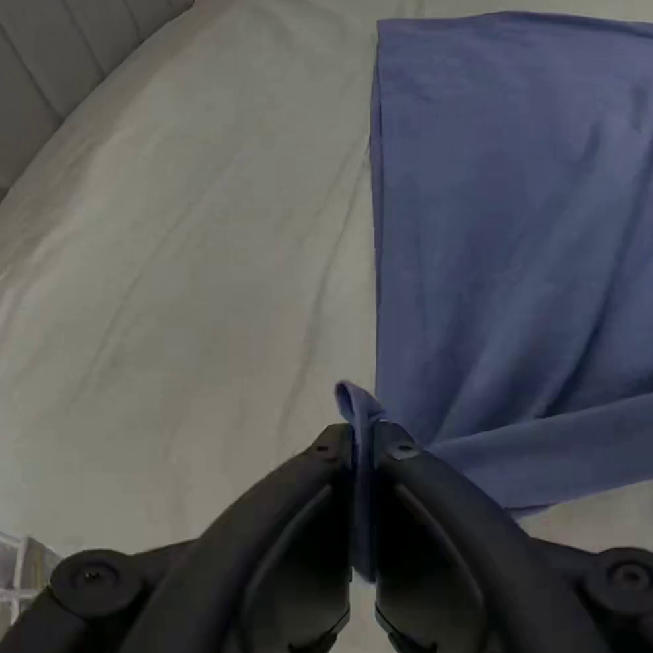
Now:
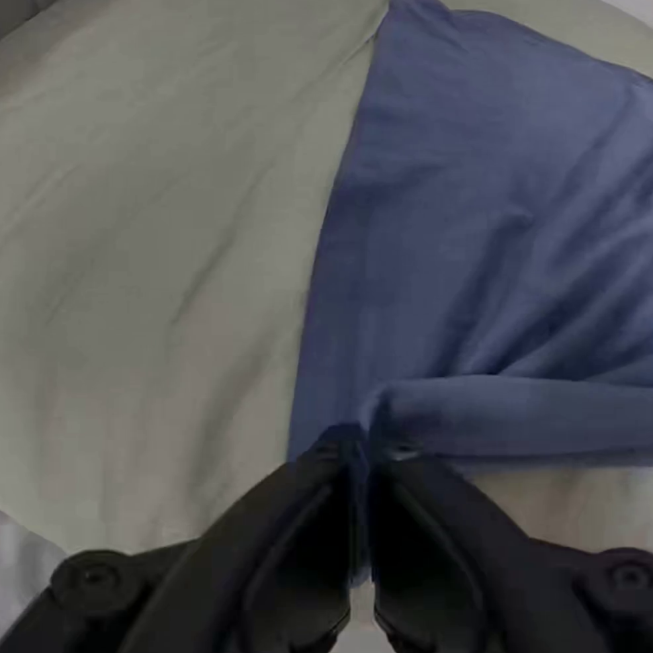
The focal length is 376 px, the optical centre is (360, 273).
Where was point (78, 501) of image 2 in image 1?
hidden
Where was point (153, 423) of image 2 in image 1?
hidden
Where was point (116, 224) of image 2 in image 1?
[205, 336]
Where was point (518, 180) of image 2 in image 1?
[566, 199]
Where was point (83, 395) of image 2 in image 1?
[214, 496]
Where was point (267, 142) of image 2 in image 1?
[322, 225]
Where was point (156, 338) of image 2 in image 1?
[268, 437]
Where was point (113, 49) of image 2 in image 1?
[148, 153]
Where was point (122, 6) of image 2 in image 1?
[141, 102]
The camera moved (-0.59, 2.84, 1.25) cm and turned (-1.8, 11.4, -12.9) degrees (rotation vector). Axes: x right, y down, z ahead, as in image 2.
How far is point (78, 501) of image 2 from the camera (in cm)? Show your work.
Match in image 1: hidden, so can't triangulate
Depth by eye ≈ 9.4 cm
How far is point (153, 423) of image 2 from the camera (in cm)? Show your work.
Match in image 1: hidden, so can't triangulate
Depth by eye ≈ 11.5 cm
